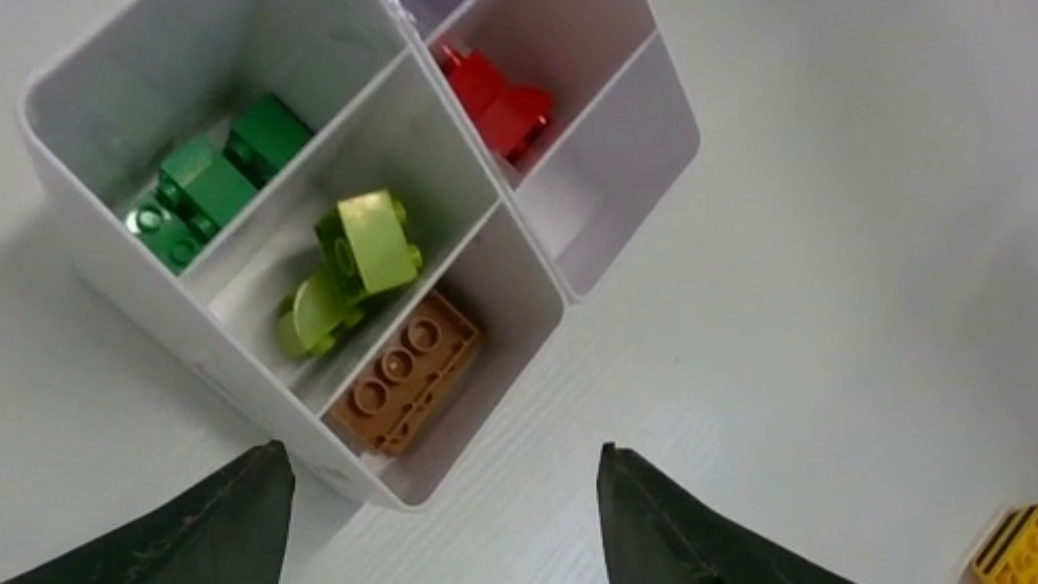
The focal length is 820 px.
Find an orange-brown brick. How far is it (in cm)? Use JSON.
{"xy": [384, 409], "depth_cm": 30.6}
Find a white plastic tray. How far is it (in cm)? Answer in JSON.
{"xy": [314, 5], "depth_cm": 23.7}
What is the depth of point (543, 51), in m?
0.34
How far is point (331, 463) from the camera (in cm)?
26.8
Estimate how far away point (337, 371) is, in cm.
26.7
